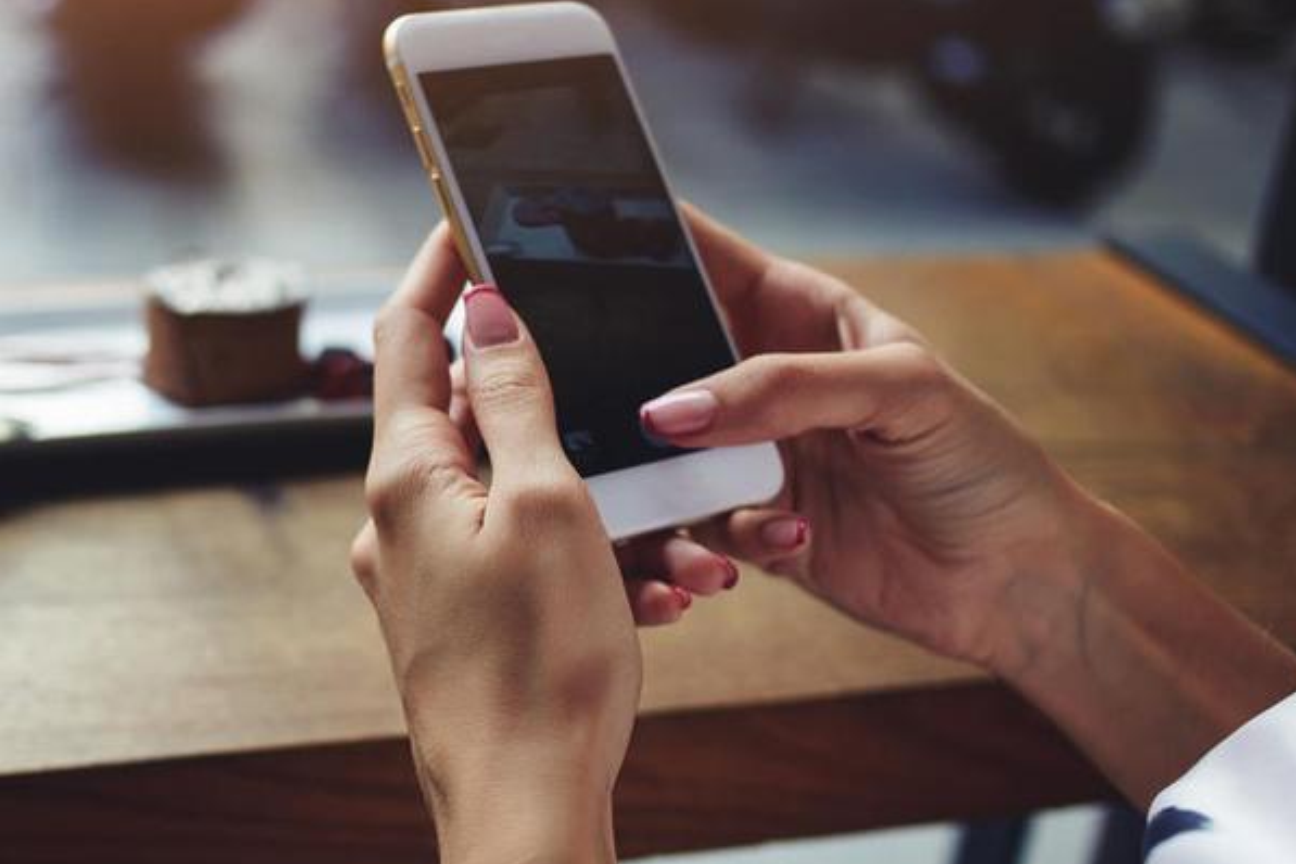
width of the chocolate dessert at (226, 333) in scene	4.7 centimetres
the chocolate dessert at (226, 333) distance from viewpoint	83.2 centimetres
